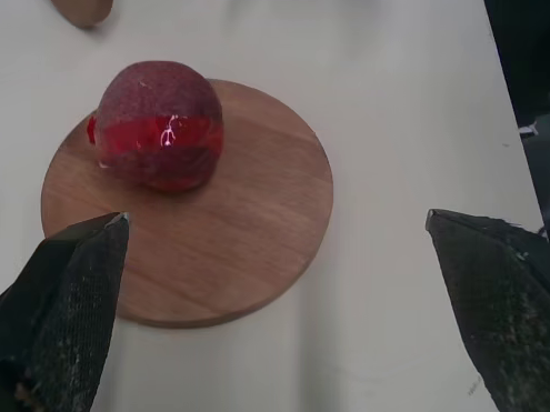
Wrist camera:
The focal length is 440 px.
What is the depth value of pixel <469, 42>? Answer in cm. 29.1
What is the depth value of pixel <375, 389>? Answer in cm. 17.9
What is the depth value of pixel <53, 304>? Answer in cm. 6.3
What is the depth value of pixel <322, 40>? Answer in cm. 28.2
What is the depth value of pixel <356, 358>? Answer in cm. 18.4
What is the depth value of pixel <172, 132>? Answer in cm. 17.4
What's the camera's distance to pixel <376, 77>? Answer in cm. 26.8
